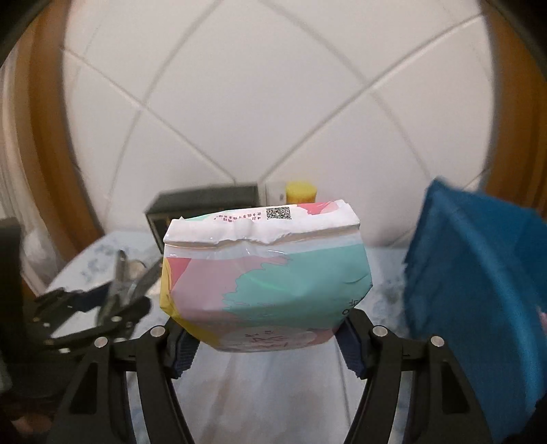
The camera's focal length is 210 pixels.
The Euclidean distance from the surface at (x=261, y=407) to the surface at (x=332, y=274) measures 35.0 centimeters.
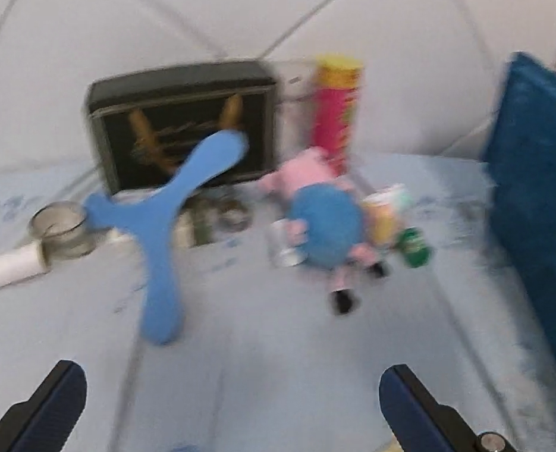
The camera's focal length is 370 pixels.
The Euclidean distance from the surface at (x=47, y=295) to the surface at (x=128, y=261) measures 12.3 centimeters.
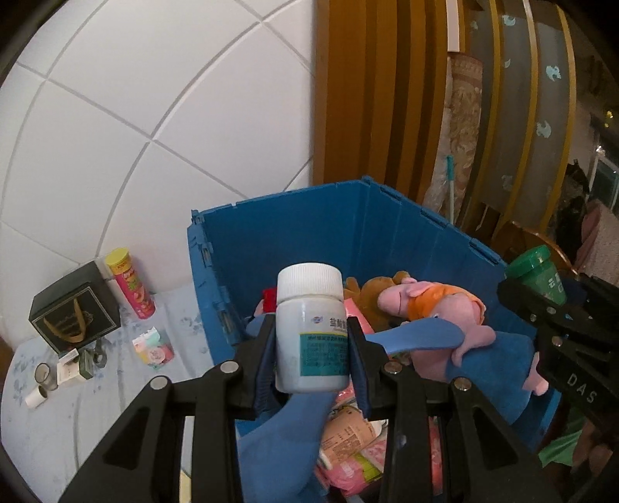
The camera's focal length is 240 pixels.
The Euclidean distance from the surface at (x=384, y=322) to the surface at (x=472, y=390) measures 39.5 centimeters.
